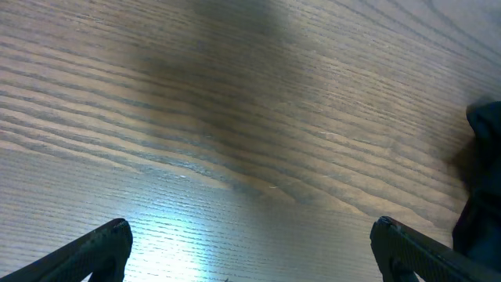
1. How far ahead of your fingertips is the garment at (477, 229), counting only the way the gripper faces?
~13.3 cm.
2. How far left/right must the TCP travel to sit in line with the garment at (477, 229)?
24.5 cm to the right.
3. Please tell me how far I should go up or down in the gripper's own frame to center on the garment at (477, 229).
13.4 cm down.
